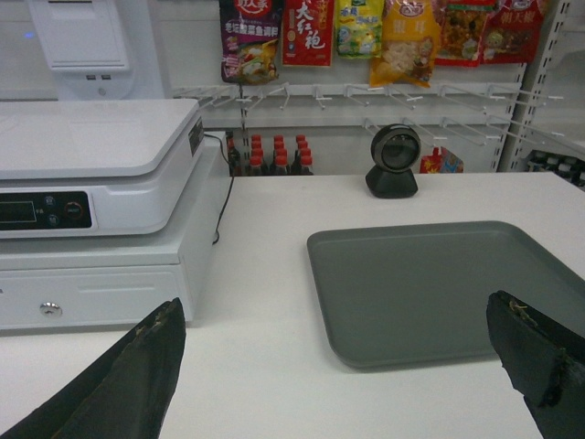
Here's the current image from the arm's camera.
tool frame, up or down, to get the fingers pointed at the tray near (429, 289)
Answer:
Down
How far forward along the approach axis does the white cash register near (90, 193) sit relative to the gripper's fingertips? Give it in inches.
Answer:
~9 in
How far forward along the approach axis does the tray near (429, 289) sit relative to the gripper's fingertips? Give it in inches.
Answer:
~12 in
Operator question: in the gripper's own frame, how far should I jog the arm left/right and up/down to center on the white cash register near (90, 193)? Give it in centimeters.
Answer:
20 cm left, 8 cm down
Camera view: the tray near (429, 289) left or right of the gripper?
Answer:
Right
